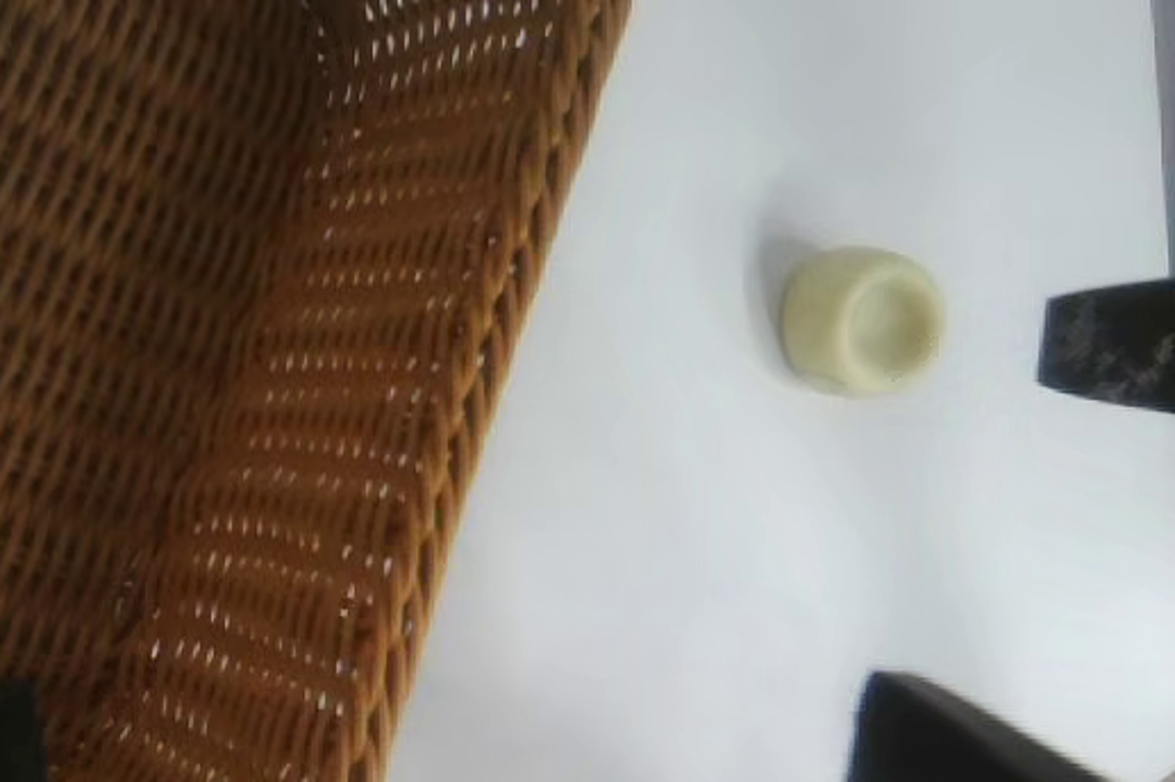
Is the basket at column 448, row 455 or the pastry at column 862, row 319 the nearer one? The basket sits closer.
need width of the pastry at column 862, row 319 Probably around 2.6 in.
